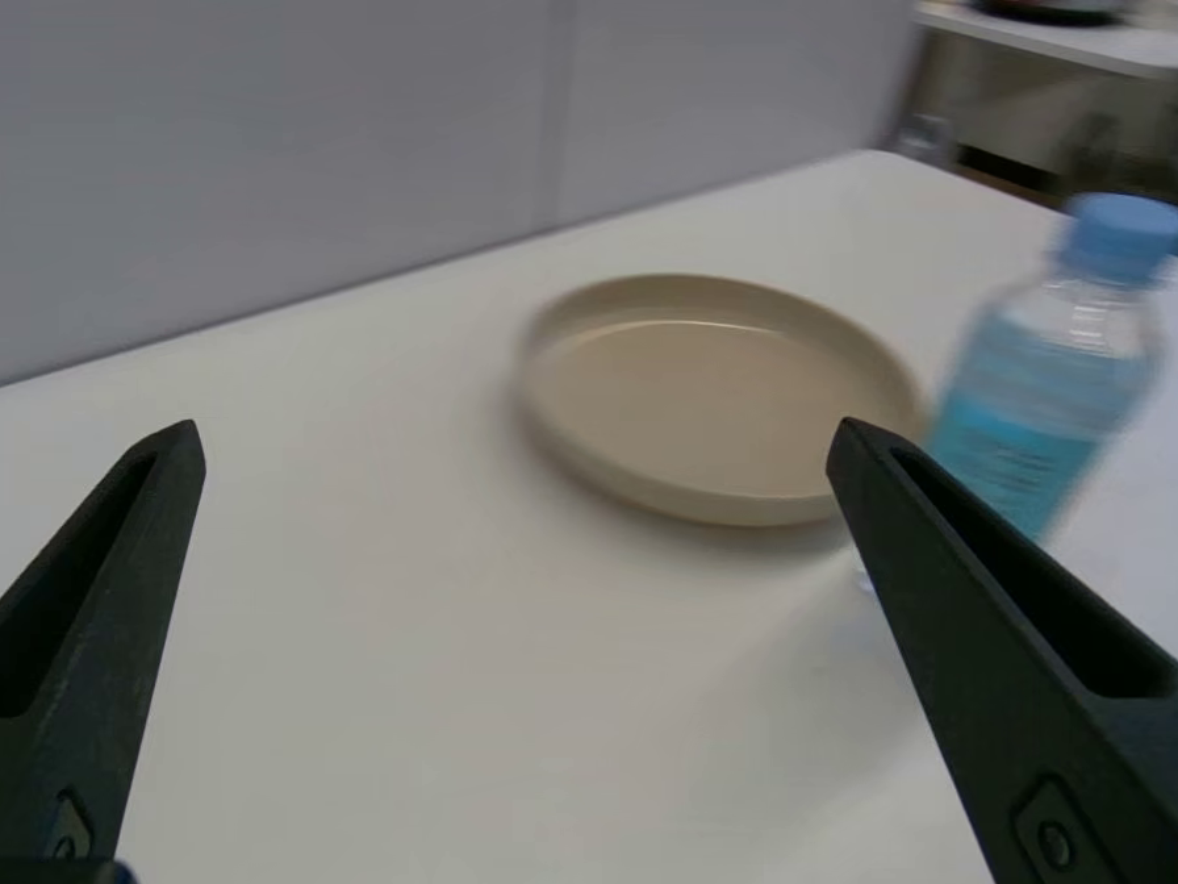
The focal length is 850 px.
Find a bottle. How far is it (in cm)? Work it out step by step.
Location: (1051, 370)
Opposite edges: (997, 298), (1143, 399)
Span in pixels = sqrt((1143 - 997)^2 + (399 - 298)^2) = 178 px
Actual span: about 5.7 cm
Depth = focal length * actual span / span in pixels = 850 * 5.7 / 178 = 27.2 cm
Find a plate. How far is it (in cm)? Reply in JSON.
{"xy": [714, 396], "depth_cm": 48.1}
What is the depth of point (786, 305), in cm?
51.4
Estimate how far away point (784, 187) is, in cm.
74.1
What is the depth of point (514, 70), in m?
0.56
